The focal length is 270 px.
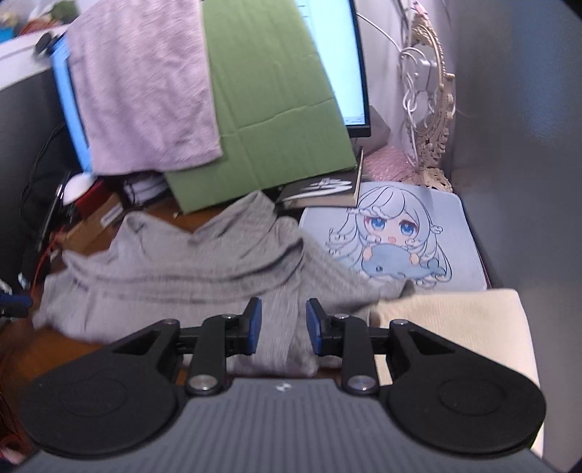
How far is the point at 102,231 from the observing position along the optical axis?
1.584 ft

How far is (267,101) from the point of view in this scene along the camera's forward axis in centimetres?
32.2

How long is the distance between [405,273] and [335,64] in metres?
0.27

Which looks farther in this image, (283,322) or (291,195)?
(291,195)

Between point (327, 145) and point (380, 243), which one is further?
point (327, 145)

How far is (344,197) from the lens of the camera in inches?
12.55

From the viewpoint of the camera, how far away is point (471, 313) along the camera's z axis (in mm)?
157

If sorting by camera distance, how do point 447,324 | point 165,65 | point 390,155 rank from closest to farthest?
point 447,324, point 165,65, point 390,155

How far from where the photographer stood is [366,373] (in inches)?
2.40

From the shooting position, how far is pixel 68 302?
0.30 metres

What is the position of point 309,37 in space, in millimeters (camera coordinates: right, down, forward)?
(30, -247, 264)

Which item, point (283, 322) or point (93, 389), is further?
point (283, 322)

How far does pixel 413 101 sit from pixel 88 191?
0.58 meters

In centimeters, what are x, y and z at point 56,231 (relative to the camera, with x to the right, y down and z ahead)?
(-47.2, -2.0, 41.9)

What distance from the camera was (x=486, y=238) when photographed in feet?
0.82

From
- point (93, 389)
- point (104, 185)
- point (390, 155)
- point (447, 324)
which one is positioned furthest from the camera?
point (104, 185)

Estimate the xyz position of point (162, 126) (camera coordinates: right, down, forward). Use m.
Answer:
(-0.188, -0.174, 0.362)

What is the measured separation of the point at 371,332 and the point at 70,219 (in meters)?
0.56

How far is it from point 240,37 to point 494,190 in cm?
35.5

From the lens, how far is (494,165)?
8.68 inches

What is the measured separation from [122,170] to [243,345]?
0.49 metres

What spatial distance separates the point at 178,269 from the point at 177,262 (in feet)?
0.06

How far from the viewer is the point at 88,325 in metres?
0.27
